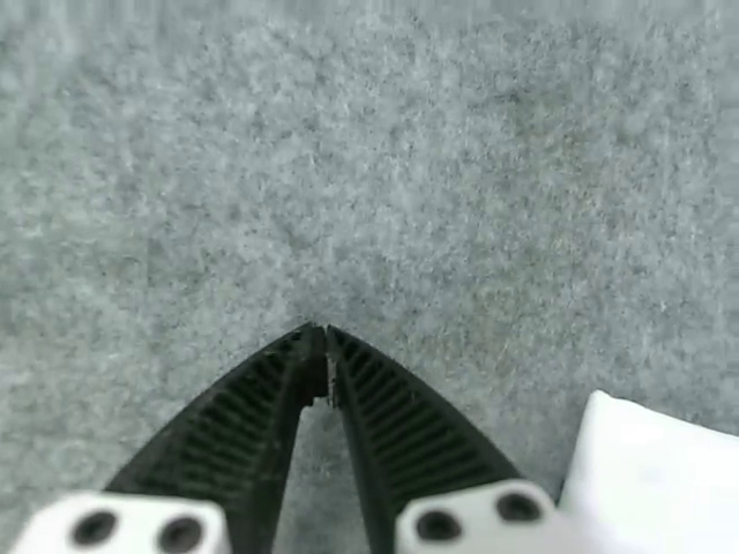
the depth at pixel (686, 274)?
6.6in
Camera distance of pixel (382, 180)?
6.0in
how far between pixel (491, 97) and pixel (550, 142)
0.9in
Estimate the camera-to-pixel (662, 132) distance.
6.6in
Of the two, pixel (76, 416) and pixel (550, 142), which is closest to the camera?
pixel (76, 416)
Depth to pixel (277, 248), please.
5.7in
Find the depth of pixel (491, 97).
6.2in
